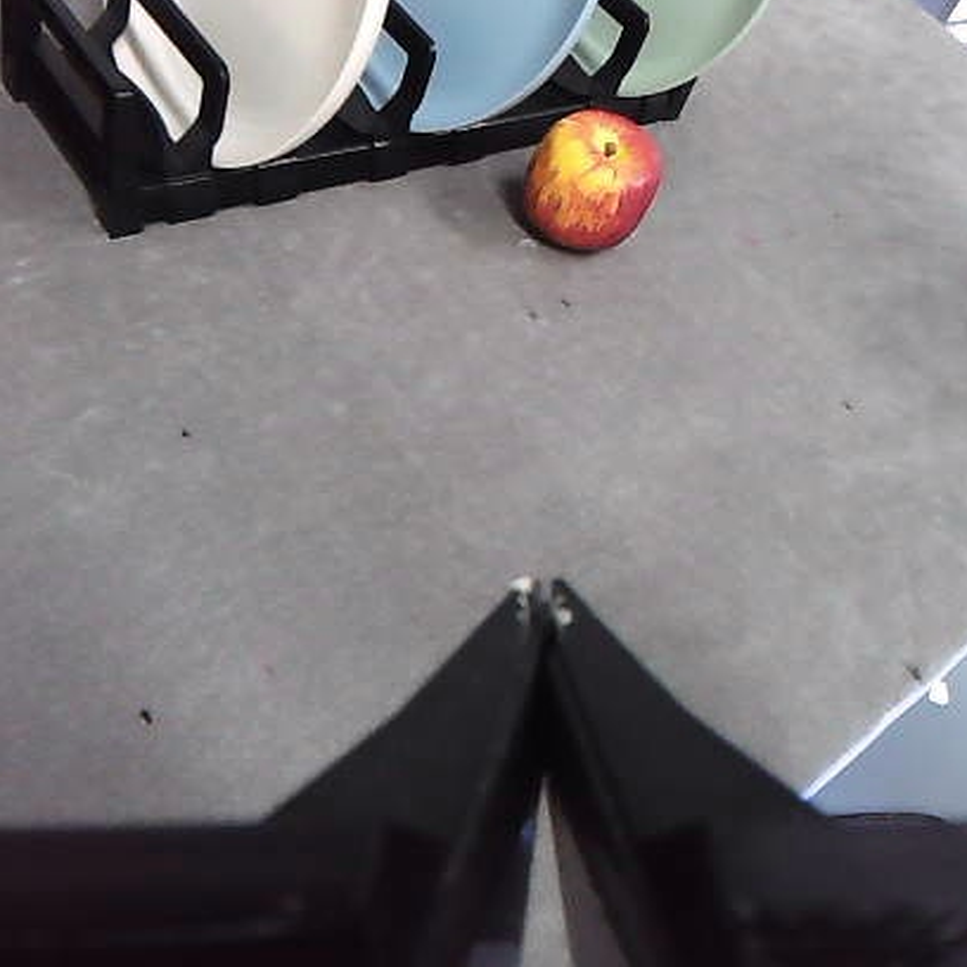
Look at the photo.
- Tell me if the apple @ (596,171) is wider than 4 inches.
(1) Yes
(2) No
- 2
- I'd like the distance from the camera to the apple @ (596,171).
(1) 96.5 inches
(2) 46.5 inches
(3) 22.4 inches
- 3
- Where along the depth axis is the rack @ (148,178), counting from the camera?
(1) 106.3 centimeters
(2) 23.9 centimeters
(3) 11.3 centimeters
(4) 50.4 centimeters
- 4
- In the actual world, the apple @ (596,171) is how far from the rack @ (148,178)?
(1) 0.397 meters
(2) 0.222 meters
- 2
